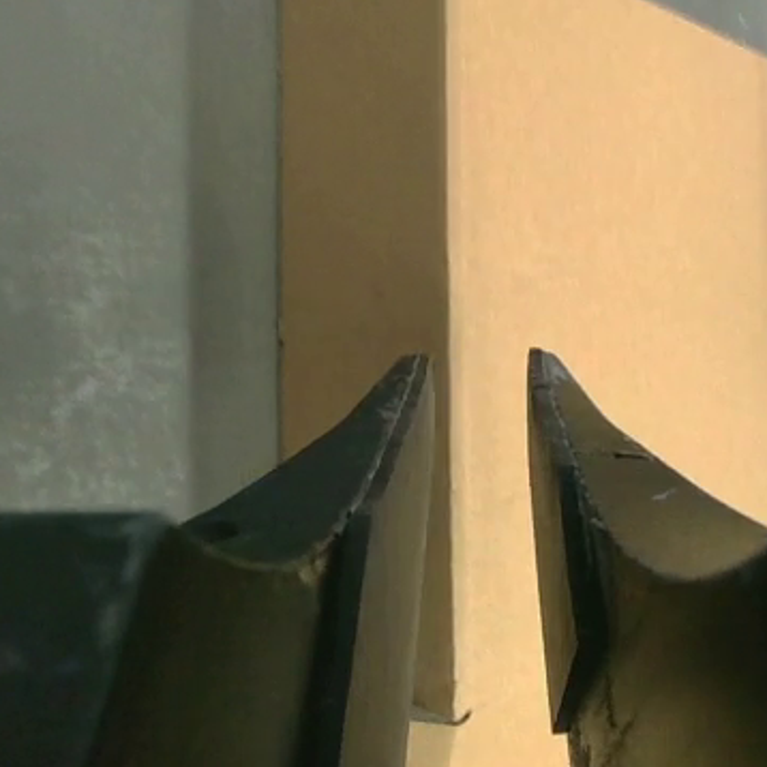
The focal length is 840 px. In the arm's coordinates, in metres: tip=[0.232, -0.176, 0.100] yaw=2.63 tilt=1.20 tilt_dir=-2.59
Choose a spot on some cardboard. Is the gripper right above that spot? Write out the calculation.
Cardboard: pixel (534, 161)
Spot straight below the gripper: (204, 362)
Gap right in the picture ≈ 0.052 m
Gap up in the picture ≈ 0.050 m
Picture right, in the arm's axes = (cos(yaw), sin(yaw)) = (cos(2.63), sin(2.63)) = (-0.872, 0.490)
Picture up, in the arm's axes = (-sin(yaw), cos(yaw)) = (-0.490, -0.872)
Move = gap right × picture right + gap up × picture up = 0.052 × (-0.872, 0.490) + 0.050 × (-0.490, -0.872) = (-0.070, -0.018) m
New position = tip + move = (0.232, -0.176) + (-0.070, -0.018) = (0.162, -0.194) m
Length of the move = √((-0.070)² + (-0.018)²) = 0.072 m
Lined up (within 0.02 m)? 0.072 ≥ 0.02, so no
